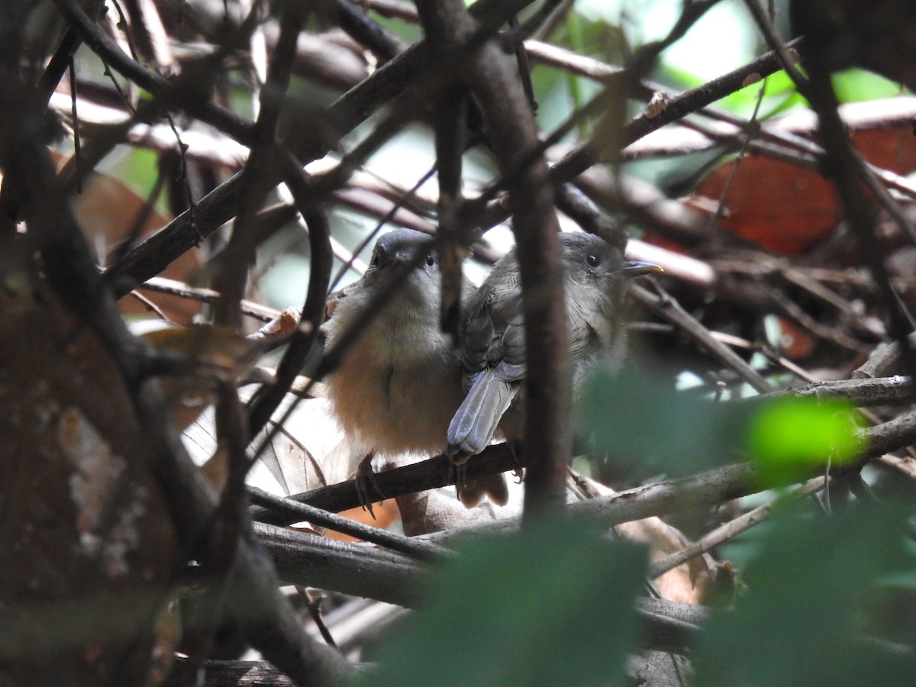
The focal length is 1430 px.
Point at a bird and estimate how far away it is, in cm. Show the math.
Location: (399, 357)
Edge pixels: (385, 233), (468, 503)
Apparent span = √((468 - 385)² + (503 - 233)²) = 282 px
Physical span ≈ 12.5 cm
Depth = focal length × physical span / apparent span = 1430 × 12.5 / 282 = 63.4 cm
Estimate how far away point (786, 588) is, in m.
0.33
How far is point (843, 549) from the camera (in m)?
0.33
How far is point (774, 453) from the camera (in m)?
0.35
